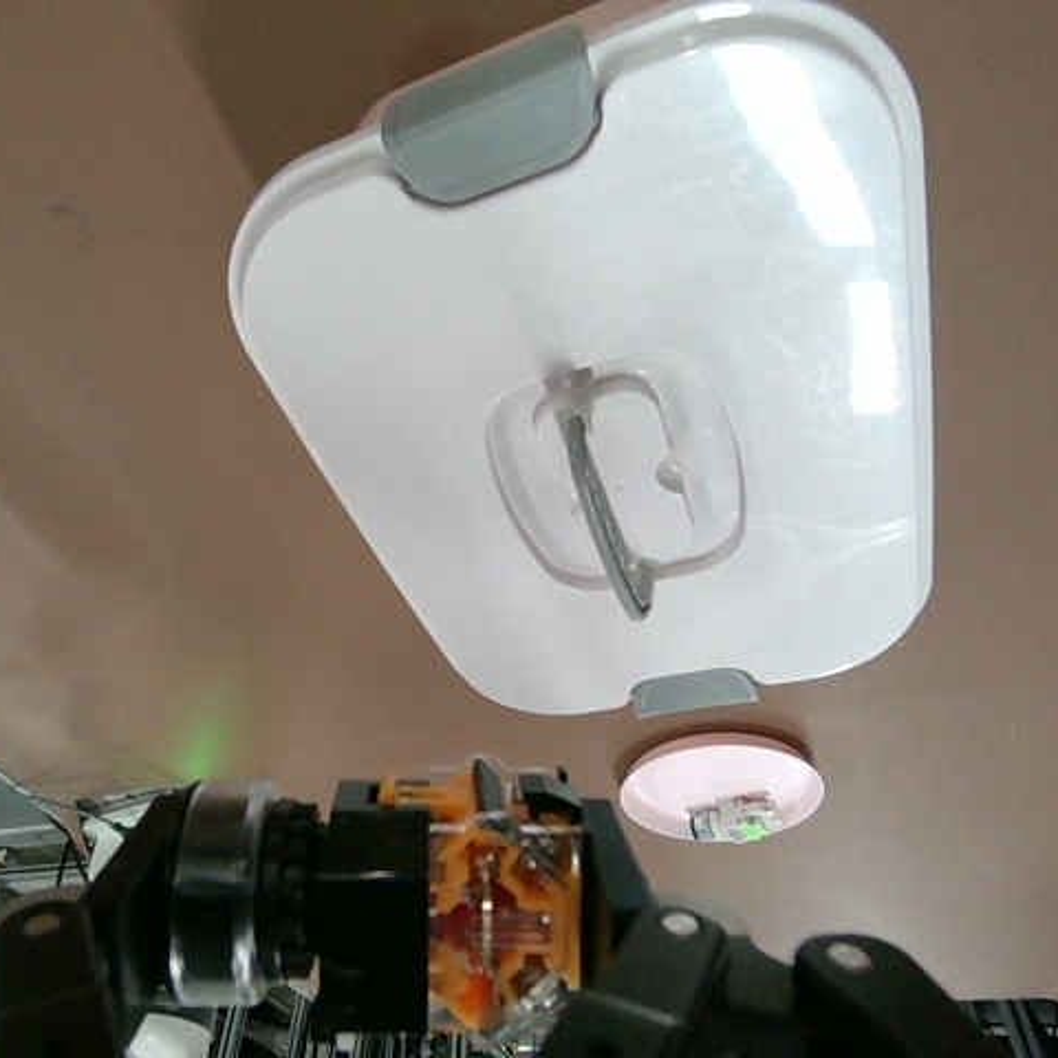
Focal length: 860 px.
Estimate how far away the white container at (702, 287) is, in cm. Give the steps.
True size ~ 23.5 cm
Edges: (286, 409), (927, 315)
Apparent size = sqrt((927 - 286)**2 + (409 - 315)**2) = 648 px
Distance from the camera = focal length * true size / apparent size = 860 * 23.5 / 648 = 31.2 cm
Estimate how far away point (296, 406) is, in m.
0.342
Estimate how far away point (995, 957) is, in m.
1.067
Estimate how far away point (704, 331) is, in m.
0.301
